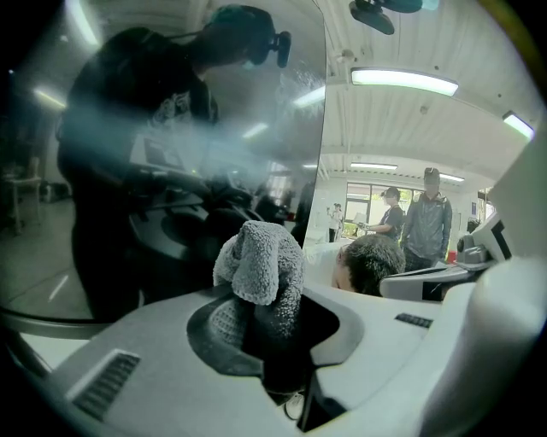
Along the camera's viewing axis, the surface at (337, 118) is 2.06 metres out.
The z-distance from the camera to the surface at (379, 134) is 2.09 metres.
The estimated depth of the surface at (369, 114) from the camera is 1.67 metres.
